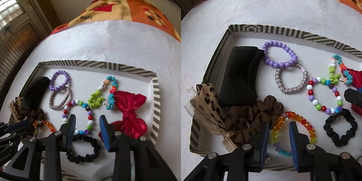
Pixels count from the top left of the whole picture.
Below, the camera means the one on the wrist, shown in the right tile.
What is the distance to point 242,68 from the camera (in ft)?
0.510

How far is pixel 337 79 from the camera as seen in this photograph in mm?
199

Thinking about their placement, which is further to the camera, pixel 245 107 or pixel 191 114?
pixel 245 107

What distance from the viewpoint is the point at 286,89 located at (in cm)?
17.4

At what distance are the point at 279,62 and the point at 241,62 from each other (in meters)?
0.071

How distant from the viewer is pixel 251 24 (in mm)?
191

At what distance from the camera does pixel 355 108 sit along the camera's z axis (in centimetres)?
16.1

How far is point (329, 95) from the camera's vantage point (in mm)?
183

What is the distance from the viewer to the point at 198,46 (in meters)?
0.205

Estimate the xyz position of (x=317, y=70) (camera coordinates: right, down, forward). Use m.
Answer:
(0.086, -0.038, 0.201)

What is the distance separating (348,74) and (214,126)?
0.236 metres

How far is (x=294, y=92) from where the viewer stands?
0.577ft

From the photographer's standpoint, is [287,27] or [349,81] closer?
[349,81]

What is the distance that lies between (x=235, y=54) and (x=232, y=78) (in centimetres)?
4.5

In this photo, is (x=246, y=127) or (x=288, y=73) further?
(x=288, y=73)

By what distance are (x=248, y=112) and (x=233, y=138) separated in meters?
0.038

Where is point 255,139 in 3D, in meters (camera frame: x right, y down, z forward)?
(-0.013, 0.040, 0.087)

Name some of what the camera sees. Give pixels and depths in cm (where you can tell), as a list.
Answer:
- orange-rainbow crystal bracelet (298, 119)
- multicolour bead bracelet (325, 95)
- black pouch (240, 76): 14.8 cm
- woven silver bracelet (288, 78)
- leopard bow (208, 101): 11.3 cm
- striped-rim tray (298, 34): 20.2 cm
